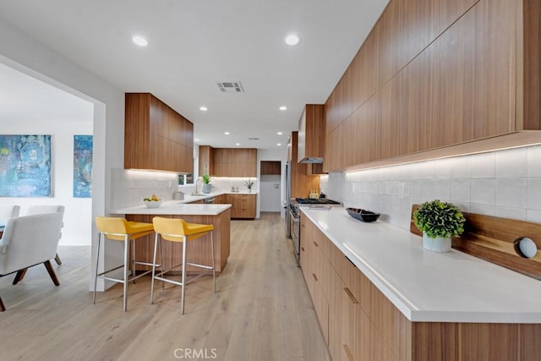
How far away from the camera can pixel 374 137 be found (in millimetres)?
1692

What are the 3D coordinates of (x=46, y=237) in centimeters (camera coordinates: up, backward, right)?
(-70, -282, -273)

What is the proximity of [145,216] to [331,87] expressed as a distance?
2956mm

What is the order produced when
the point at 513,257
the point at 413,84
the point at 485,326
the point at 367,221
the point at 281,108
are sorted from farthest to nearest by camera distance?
the point at 281,108 → the point at 367,221 → the point at 413,84 → the point at 513,257 → the point at 485,326

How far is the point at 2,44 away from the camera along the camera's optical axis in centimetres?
170

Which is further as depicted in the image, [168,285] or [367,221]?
[168,285]

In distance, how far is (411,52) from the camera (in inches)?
47.8

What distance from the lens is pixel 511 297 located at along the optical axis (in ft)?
2.41

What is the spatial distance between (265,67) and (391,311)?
7.53 ft

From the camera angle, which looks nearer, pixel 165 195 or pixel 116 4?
pixel 116 4

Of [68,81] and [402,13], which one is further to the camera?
[68,81]

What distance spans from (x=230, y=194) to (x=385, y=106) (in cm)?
684

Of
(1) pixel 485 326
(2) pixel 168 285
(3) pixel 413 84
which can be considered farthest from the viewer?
(2) pixel 168 285

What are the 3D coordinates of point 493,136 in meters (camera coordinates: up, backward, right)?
(0.15, -0.78, 0.75)

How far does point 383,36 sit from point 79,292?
392cm

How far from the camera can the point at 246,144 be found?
7441 millimetres

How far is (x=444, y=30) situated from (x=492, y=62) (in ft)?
1.07

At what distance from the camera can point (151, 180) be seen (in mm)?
3816

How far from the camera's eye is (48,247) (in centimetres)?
288

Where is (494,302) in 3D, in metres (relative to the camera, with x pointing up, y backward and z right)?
(-0.37, -0.70, 0.68)

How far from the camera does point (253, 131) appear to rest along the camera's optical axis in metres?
5.51

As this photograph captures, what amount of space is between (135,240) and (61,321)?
46.5 inches

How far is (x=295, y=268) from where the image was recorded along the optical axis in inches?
137
